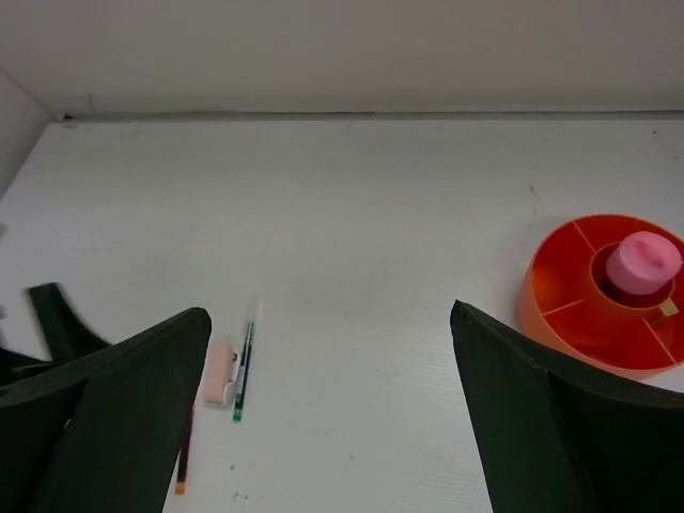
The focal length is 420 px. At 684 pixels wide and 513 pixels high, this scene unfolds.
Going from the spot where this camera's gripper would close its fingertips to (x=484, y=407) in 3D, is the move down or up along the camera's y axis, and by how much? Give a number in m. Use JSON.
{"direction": "down", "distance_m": 0.021}

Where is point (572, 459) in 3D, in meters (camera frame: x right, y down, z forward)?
(0.038, 0.033, 0.070)

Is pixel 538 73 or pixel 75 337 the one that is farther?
pixel 538 73

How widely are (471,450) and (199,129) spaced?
1.987 feet

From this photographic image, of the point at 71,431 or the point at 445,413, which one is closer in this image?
the point at 71,431

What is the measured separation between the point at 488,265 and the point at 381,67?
1.012 ft

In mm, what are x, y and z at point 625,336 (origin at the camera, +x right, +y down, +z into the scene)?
(246, 67, 365)

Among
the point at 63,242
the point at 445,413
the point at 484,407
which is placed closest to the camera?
the point at 484,407

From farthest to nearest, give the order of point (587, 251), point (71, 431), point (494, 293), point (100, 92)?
point (100, 92) > point (494, 293) > point (587, 251) > point (71, 431)

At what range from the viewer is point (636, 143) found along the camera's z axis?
1.742ft

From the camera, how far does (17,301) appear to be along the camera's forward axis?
0.595 metres

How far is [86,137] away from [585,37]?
2.547 ft

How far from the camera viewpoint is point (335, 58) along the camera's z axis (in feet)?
1.906

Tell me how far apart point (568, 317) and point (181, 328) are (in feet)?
1.168

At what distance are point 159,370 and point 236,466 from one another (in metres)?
0.391

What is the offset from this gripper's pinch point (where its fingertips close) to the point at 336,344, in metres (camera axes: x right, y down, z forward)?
(-0.004, 0.078, 0.336)

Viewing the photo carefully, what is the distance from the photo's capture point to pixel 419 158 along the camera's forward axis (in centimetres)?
58.2

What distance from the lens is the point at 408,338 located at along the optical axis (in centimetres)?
47.3

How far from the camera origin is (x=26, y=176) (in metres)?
0.713

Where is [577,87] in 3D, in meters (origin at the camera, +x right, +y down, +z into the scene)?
(0.308, -0.228, 0.551)

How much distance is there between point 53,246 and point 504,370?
0.714 meters

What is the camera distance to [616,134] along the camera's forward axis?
54.3cm

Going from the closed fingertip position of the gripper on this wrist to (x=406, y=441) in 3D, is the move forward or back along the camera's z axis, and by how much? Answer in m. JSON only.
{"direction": "forward", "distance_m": 0.276}

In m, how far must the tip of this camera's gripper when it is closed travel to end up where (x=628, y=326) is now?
0.324

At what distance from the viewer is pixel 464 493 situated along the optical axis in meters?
0.397

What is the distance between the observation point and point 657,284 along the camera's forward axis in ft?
1.029

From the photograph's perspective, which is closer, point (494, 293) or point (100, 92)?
point (494, 293)
